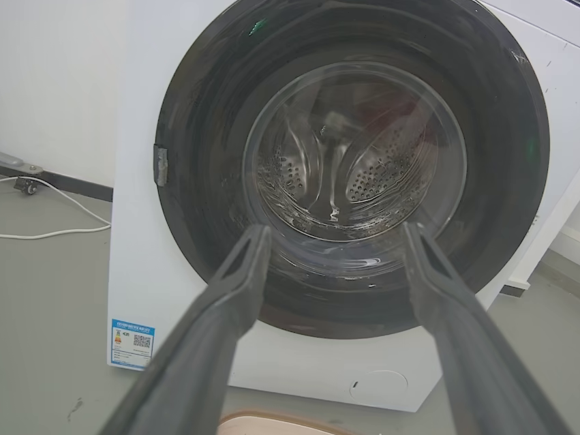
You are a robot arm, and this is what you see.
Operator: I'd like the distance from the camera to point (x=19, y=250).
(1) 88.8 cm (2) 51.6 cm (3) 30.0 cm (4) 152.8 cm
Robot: (1) 88.8 cm
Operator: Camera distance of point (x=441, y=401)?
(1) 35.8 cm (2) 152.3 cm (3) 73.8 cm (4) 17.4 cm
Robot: (3) 73.8 cm
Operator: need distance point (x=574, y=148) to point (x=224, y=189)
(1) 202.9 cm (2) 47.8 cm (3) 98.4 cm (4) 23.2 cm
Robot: (2) 47.8 cm
